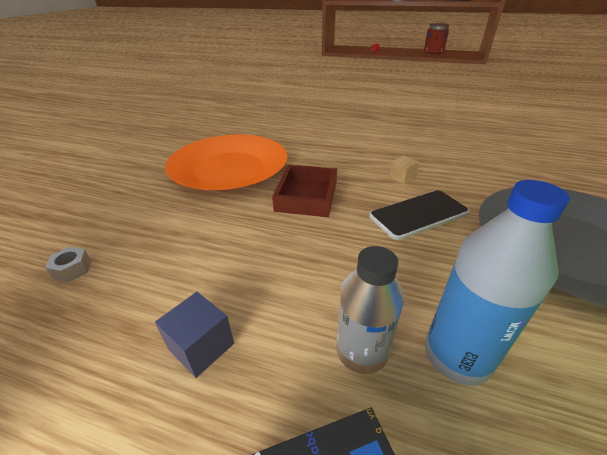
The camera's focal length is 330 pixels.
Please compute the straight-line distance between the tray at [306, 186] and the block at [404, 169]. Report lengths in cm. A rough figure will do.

17 centimetres.

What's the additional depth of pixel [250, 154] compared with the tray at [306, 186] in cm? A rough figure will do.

10 centimetres.

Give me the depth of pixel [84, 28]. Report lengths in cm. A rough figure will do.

215 centimetres.

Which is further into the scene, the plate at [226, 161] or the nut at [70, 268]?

The plate.

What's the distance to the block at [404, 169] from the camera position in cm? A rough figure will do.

55 centimetres.

